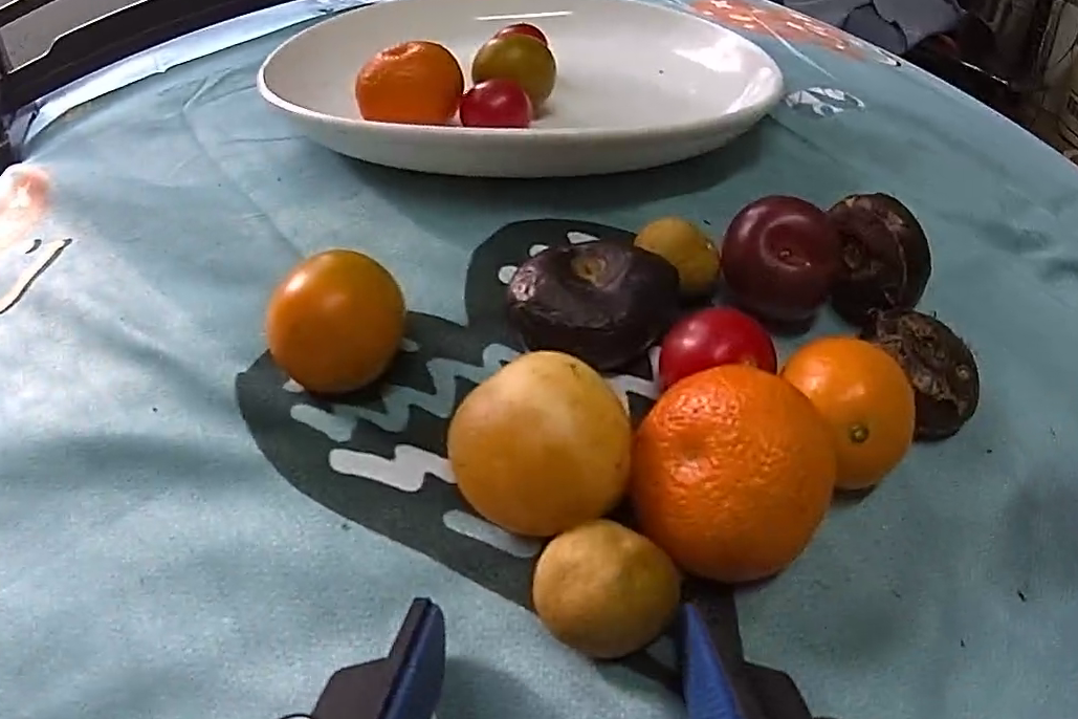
[request] Which side of the wrinkled dark fruit at 939,362 needs a block so the yellow fruit at 608,589 can't slide sideways into it, right or left, from the camera's view?
[reply] left
[request] Answer false or true: the yellow fruit at 608,589 is to the left of the wrinkled dark fruit at 939,362.
[reply] true
[request] Tearing strips off a print of this image starting at its bottom, which of the yellow fruit at 608,589 or the wrinkled dark fruit at 939,362 is torn away first?
[reply] the yellow fruit
